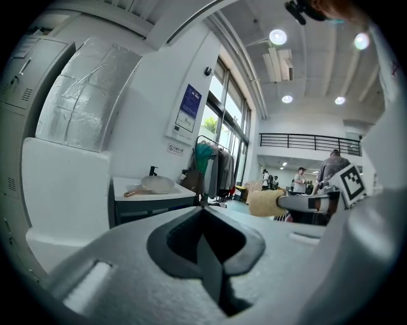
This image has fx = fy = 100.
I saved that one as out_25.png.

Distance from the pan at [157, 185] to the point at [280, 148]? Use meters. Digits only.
5.85

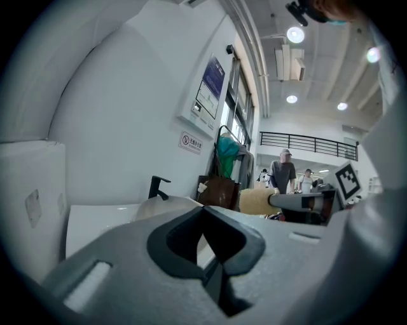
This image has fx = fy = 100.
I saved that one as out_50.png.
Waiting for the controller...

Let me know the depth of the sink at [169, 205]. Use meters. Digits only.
0.43

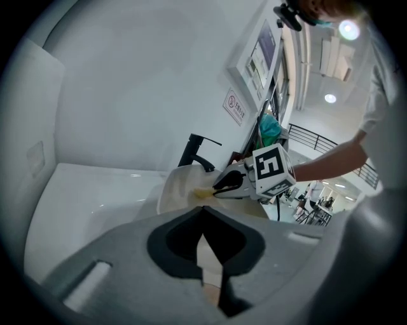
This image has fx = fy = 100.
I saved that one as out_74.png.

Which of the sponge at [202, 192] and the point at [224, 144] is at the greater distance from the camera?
point at [224, 144]

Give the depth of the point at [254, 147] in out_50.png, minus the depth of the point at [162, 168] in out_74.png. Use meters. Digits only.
3.73

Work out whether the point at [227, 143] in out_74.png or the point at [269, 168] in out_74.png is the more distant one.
point at [227, 143] in out_74.png

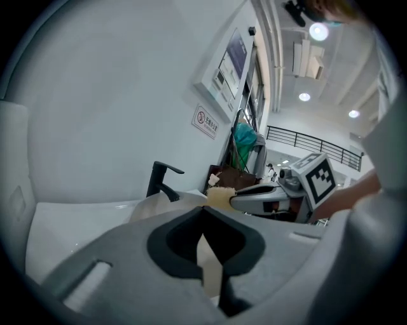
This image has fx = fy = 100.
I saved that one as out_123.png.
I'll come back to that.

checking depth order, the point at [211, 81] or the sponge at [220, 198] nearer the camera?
sponge at [220, 198]

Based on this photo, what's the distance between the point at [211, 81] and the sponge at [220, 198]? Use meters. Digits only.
0.52

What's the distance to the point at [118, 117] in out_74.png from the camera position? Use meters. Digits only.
0.19

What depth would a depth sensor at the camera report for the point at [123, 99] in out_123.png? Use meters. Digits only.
0.20

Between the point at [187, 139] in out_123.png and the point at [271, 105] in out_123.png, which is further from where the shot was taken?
point at [271, 105] in out_123.png

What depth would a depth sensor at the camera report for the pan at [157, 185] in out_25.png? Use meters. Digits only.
0.88

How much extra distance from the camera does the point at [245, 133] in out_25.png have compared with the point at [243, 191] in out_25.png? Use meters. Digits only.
0.55

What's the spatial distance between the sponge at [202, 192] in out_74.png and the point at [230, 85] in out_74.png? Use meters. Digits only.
0.52

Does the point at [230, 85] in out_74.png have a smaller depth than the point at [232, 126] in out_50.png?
Yes.

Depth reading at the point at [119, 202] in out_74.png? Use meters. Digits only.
0.15

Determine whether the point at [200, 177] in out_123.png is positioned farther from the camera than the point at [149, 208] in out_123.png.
Yes.

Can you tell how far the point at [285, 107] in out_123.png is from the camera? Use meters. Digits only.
3.78

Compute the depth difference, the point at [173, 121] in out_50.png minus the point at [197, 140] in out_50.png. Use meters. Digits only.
-0.21

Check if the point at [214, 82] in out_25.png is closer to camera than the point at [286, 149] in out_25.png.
Yes.

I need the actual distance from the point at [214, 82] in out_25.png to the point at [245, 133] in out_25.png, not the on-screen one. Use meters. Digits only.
2.70

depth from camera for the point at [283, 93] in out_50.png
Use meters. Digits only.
3.37

